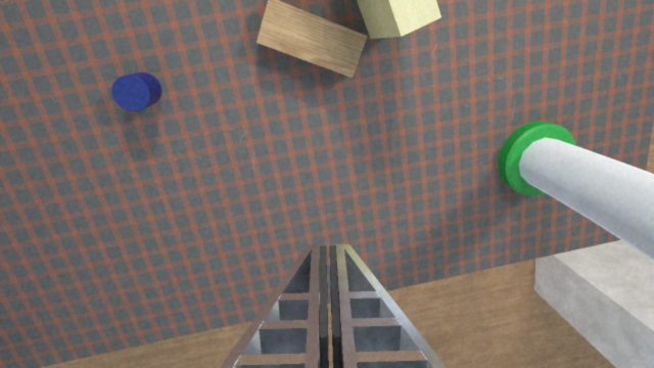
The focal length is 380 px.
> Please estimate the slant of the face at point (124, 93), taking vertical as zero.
Approximately 90 degrees
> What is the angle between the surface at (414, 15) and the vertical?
Approximately 90 degrees
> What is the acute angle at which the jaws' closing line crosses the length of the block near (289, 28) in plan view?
Approximately 21 degrees
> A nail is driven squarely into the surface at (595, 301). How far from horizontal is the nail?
Approximately 0 degrees
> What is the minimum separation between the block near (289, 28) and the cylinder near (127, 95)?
Approximately 109 millimetres
